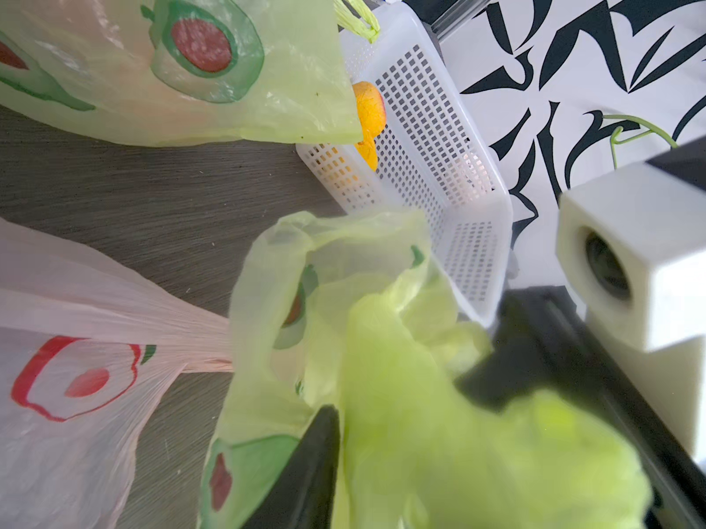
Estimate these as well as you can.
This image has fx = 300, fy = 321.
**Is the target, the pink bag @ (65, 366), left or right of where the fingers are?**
left

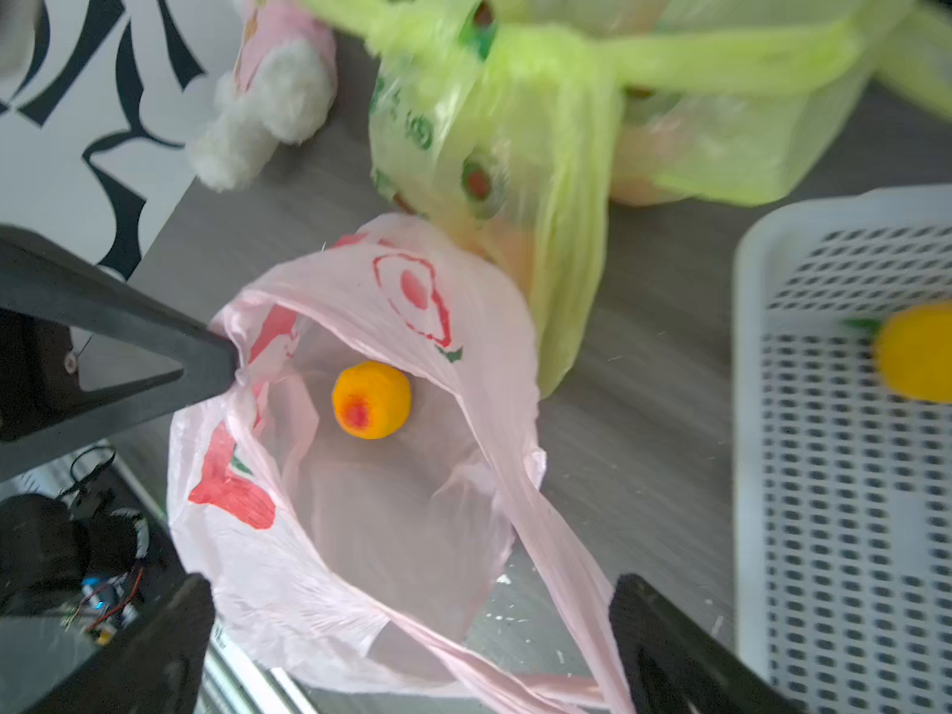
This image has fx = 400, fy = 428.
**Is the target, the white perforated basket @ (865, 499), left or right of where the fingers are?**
right

